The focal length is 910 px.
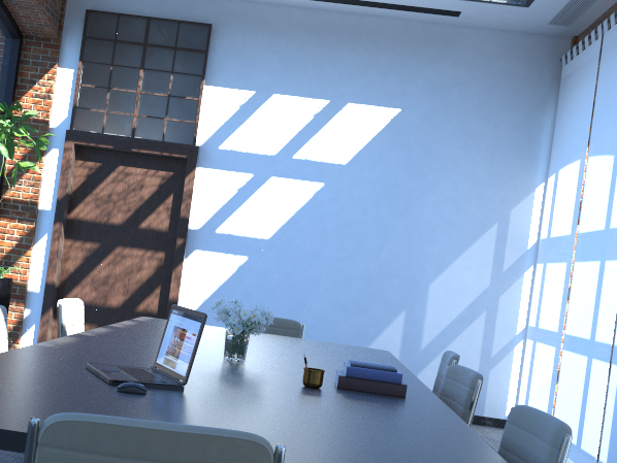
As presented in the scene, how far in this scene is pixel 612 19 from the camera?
25.9 feet

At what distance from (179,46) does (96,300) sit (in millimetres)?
2774

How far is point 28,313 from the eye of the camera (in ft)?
30.7

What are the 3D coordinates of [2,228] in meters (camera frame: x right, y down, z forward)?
(-3.19, -0.03, 9.35)

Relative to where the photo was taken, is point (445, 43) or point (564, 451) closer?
point (564, 451)

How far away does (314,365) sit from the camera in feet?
15.7

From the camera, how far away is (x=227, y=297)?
30.8 feet

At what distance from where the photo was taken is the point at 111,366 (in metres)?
3.43

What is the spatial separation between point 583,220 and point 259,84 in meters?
3.53

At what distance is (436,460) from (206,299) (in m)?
6.95

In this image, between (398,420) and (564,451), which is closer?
(564,451)

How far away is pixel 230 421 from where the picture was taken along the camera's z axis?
8.92 feet

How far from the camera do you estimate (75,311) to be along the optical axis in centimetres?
579

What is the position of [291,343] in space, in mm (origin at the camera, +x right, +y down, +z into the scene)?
(-113, 741, 6008)

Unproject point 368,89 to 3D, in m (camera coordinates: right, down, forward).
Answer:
(0.61, -1.46, 9.48)

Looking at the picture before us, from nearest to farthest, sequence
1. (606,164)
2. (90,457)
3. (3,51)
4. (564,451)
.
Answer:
1. (90,457)
2. (564,451)
3. (606,164)
4. (3,51)

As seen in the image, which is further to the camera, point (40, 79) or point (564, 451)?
point (40, 79)

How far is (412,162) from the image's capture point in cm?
945

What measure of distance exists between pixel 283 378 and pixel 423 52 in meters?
6.18

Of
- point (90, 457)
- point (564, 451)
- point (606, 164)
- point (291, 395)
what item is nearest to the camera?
point (90, 457)

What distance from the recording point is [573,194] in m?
8.35

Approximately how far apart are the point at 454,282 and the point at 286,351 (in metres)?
4.29

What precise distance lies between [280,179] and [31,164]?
2.51 m
